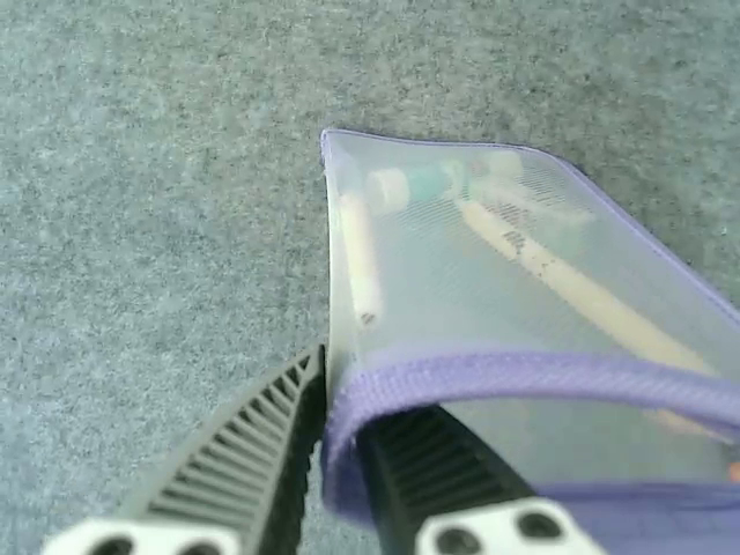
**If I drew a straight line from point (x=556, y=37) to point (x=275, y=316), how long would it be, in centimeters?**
21.8

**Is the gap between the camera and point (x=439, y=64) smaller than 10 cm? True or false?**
False.

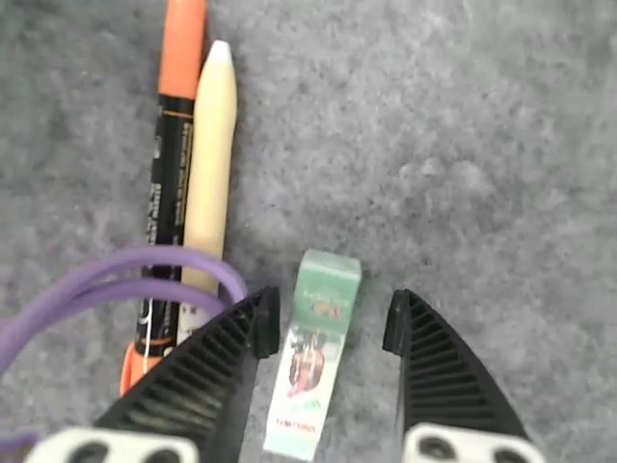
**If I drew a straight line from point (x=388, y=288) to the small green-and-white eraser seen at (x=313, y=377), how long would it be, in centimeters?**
3.5

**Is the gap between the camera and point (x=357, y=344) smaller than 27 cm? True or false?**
True.

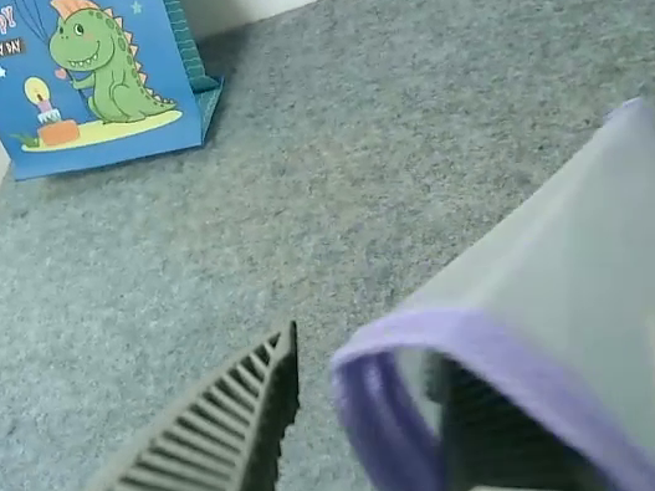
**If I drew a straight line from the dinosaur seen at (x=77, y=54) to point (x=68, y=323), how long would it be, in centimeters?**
20.9

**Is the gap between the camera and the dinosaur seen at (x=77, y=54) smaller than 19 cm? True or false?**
False.

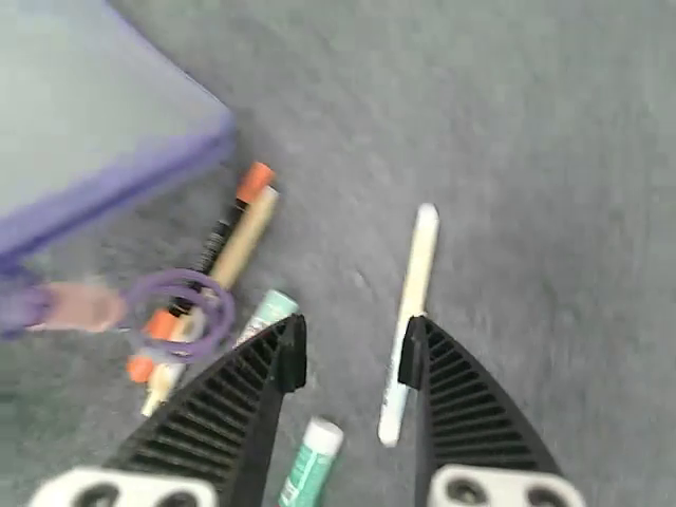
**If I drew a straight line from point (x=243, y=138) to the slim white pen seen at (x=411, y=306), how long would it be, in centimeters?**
14.5

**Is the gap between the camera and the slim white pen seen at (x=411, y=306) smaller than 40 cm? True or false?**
True.

